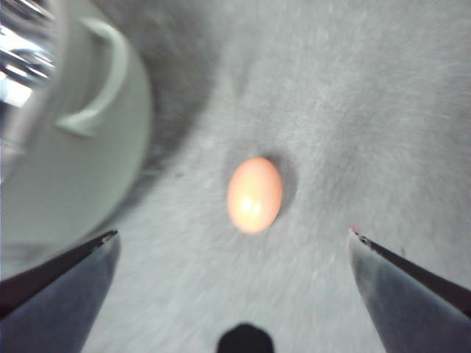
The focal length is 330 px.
How far away along the pointing direction is the egg from the gripper fingertips in cm? No need to be exact. Use a full sentence. -> Ignoring sideways offset, the egg is ahead of the fingertips along the tool axis by 11 centimetres.
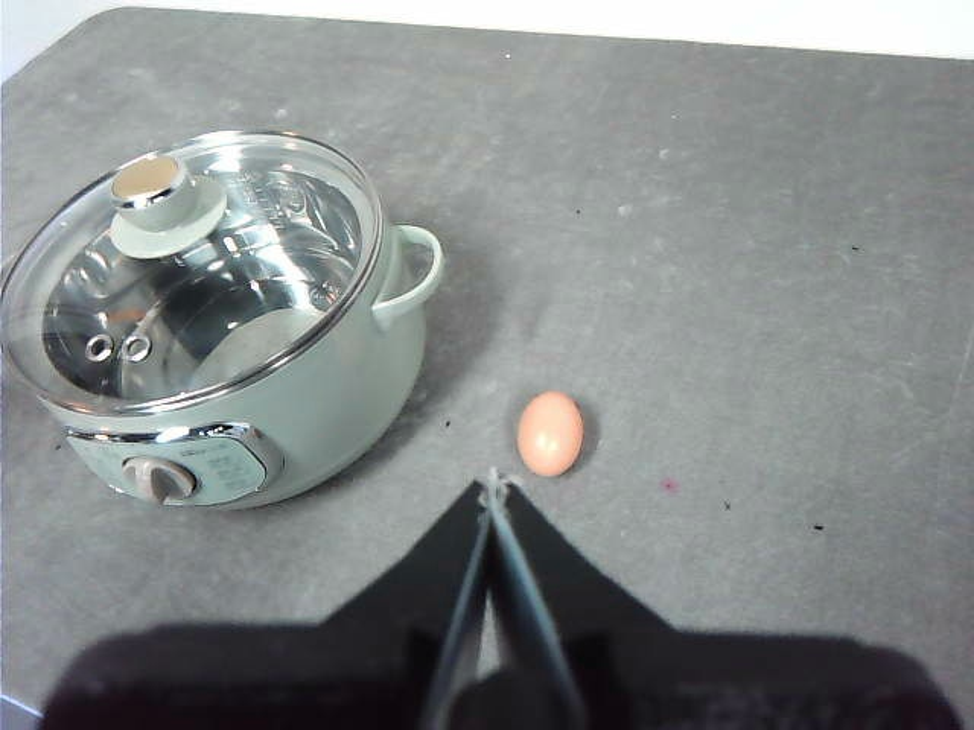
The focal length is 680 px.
How far away along the pointing direction is the pot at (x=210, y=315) from the gripper fingertips in cm? No need to be exact. Use a full sentence. -> Ignoring sideways offset, the pot is ahead of the fingertips along the tool axis by 38 centimetres.
